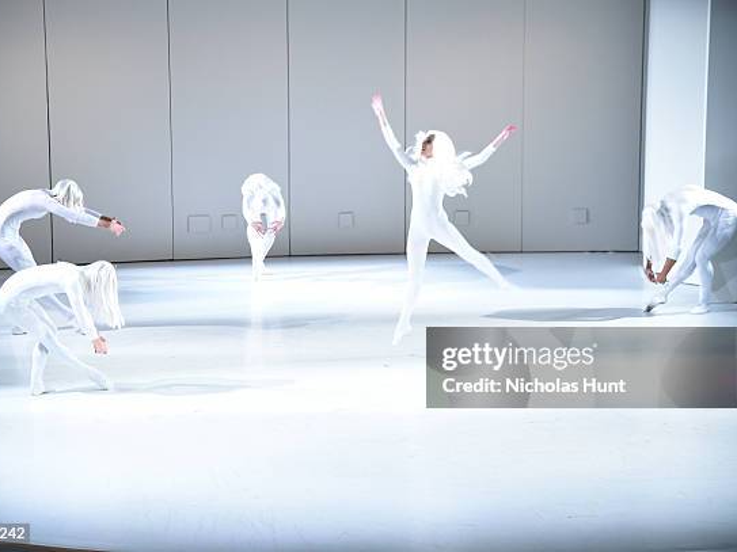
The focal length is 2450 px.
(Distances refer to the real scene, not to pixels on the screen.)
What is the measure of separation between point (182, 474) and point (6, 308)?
10.2 feet

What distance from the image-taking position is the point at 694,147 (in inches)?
951

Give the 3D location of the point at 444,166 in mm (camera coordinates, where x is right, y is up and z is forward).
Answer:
(507, 734, 16363)

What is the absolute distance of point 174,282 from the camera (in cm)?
2485

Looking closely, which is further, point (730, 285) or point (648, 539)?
point (730, 285)

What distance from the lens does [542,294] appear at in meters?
22.4

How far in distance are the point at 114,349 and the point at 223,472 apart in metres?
6.51

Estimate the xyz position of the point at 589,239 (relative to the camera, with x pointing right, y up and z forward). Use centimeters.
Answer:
(280, 46, 3108)

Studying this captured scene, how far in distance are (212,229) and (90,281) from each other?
51.7 feet

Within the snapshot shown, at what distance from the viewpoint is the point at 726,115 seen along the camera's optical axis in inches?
817

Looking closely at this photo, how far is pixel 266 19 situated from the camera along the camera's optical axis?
29.1 m

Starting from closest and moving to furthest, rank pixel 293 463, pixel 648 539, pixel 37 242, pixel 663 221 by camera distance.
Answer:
1. pixel 648 539
2. pixel 293 463
3. pixel 663 221
4. pixel 37 242

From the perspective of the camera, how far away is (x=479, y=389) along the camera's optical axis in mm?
12176

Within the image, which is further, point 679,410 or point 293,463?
point 679,410

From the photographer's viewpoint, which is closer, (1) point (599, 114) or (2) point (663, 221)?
(2) point (663, 221)

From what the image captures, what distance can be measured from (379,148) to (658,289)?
8.17 meters

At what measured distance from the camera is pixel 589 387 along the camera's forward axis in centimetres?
1256

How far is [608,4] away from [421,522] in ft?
71.2

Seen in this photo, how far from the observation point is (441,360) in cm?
1157

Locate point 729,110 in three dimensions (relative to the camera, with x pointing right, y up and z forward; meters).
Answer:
(3.05, 1.40, 20.72)

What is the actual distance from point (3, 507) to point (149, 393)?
4418mm

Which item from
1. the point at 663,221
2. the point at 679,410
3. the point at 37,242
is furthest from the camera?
the point at 37,242

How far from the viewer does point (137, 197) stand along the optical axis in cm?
2859
